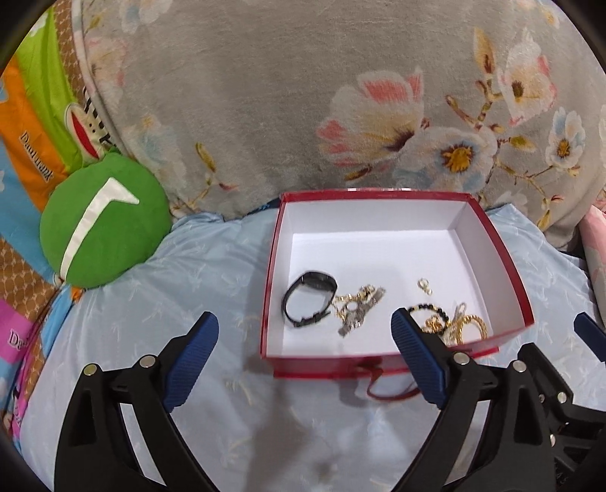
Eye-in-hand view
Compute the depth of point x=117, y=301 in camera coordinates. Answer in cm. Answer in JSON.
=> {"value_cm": 34.6}
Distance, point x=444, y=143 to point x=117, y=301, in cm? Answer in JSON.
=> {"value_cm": 67.9}
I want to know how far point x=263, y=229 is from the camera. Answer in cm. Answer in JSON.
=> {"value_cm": 43.5}
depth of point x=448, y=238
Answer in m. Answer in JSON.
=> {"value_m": 0.371}
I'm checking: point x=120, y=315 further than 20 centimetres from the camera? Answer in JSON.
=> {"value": true}
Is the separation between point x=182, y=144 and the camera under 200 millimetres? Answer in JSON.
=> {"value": false}
